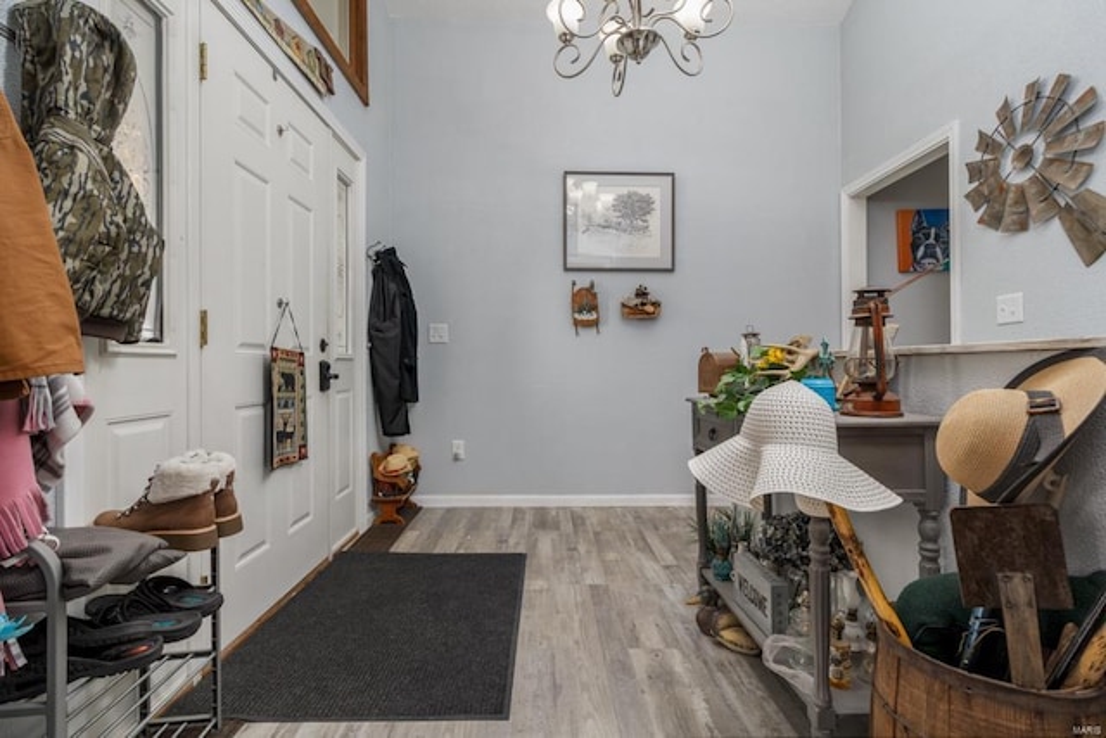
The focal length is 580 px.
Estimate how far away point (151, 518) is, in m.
1.256
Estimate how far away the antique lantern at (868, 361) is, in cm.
154.2
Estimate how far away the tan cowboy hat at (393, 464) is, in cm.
329.5
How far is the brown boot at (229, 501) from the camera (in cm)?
141.7
